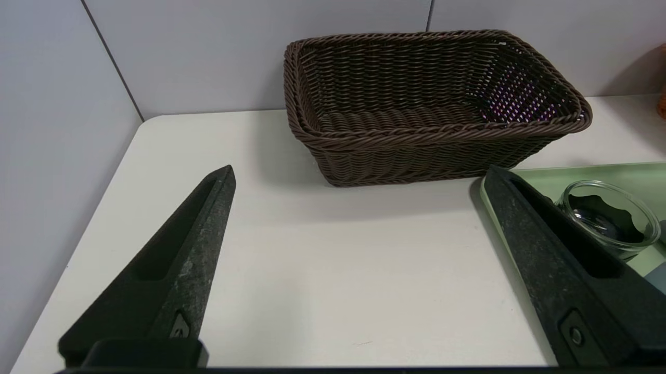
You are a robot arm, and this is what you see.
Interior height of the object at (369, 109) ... 9.4 centimetres
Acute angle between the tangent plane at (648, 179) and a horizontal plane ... 0°
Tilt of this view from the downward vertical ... 42°
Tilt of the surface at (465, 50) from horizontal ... 89°
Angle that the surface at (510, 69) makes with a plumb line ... 11°
